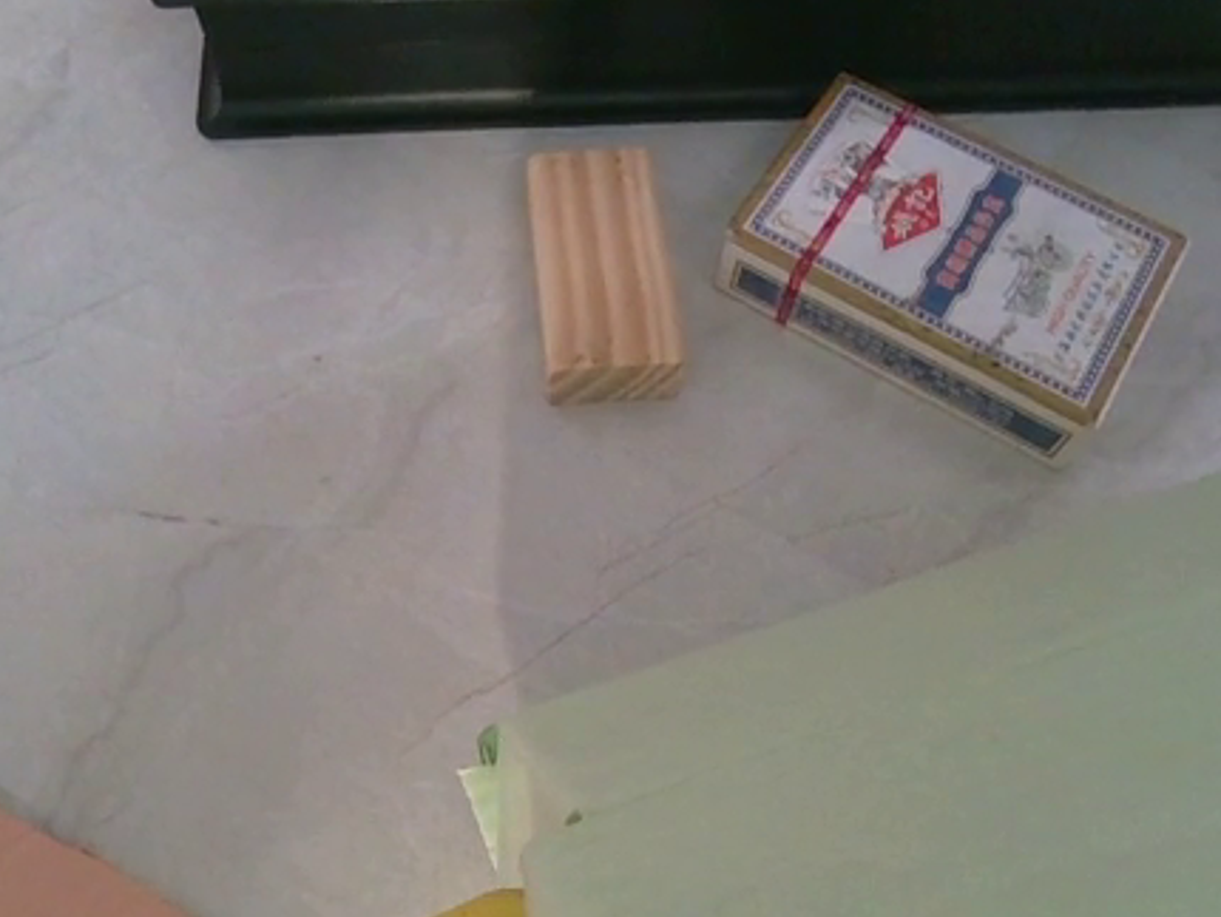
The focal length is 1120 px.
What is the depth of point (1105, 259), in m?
0.244
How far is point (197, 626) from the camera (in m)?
0.226
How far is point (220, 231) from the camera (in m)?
0.266
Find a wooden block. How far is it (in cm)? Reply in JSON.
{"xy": [609, 310], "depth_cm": 24.1}
